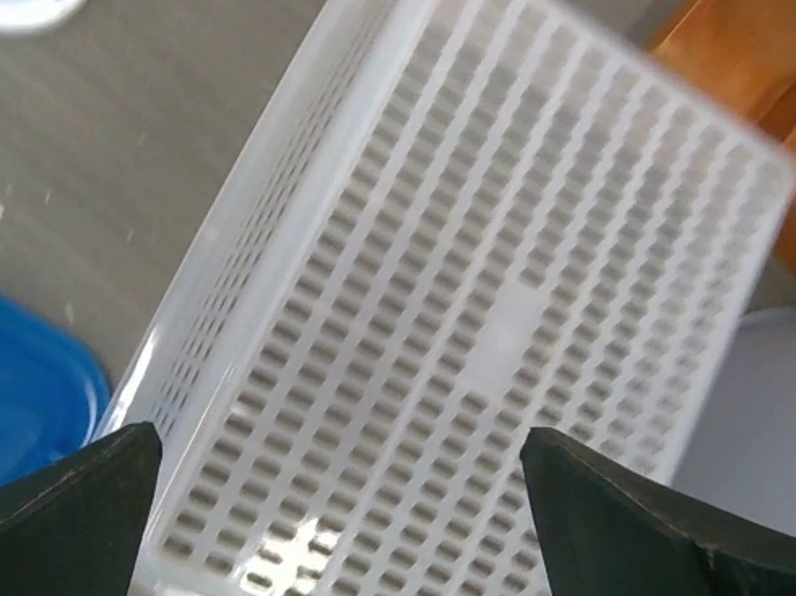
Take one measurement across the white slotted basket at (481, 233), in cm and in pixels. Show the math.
True size ≈ 25.4 cm
Edge pixels: (201, 229), (686, 438)
Apparent size = √((686 − 201)² + (438 − 229)²) = 528 px
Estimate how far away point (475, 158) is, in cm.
24.4
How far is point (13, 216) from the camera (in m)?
0.324
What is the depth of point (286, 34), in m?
0.350
